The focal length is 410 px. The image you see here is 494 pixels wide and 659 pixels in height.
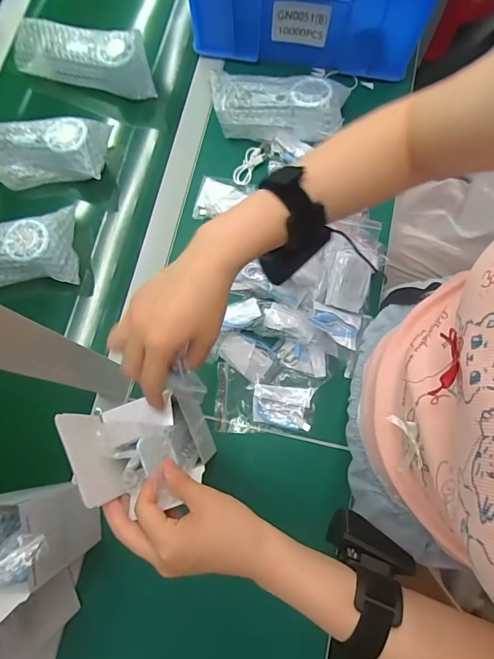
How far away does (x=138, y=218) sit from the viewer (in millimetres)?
591

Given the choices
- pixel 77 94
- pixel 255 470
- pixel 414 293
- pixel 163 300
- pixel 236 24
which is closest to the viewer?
pixel 163 300

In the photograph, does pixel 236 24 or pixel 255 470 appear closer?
pixel 255 470

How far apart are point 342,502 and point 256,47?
64.6cm

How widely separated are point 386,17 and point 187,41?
0.286 meters

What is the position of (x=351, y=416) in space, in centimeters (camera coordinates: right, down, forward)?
(11.0, 9.2, 42.8)

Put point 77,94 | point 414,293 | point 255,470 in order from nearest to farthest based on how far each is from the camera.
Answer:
1. point 414,293
2. point 255,470
3. point 77,94

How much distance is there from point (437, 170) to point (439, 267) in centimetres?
92.5

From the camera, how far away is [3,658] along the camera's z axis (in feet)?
1.105

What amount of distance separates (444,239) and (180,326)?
109.0 centimetres

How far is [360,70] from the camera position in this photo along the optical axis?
0.639m

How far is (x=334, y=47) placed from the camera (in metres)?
0.605

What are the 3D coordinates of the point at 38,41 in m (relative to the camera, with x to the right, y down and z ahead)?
(-0.306, -0.422, 0.596)

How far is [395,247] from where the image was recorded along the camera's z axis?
1130 millimetres

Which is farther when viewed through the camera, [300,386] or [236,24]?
[236,24]

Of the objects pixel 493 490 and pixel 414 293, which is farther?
pixel 414 293

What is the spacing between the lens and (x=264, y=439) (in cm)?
51.3

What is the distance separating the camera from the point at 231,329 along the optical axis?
1.718 feet

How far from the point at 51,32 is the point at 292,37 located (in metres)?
0.351

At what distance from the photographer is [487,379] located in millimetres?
201

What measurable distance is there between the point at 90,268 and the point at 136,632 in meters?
0.507

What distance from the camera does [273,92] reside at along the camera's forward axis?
1.807ft

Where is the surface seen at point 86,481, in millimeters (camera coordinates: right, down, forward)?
(-109, 103, 276)
